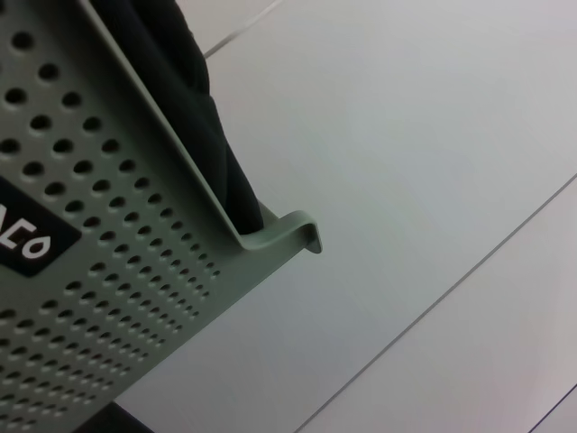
### How far is the surface at (x=430, y=177) from where the picture was taken?
60.3 centimetres

### How far away does the surface at (x=453, y=354) sit from the point where this was shot?
71.5 centimetres

### i need the depth for the surface at (x=380, y=335)
64.6 centimetres

### In this image, which is closer: the surface at (x=498, y=128) or the surface at (x=33, y=80)?
the surface at (x=33, y=80)

### is the surface at (x=501, y=124) further away than 40 centimetres from cam
Answer yes or no.
yes

### How far is the surface at (x=347, y=341) from me, looking through this camera?
62.4 centimetres

### What's the spatial distance between the surface at (x=347, y=341) and the surface at (x=380, y=335)?
4.7 centimetres

### Between the surface at (x=33, y=80) and the surface at (x=430, y=177), how far is it?
51.5 centimetres

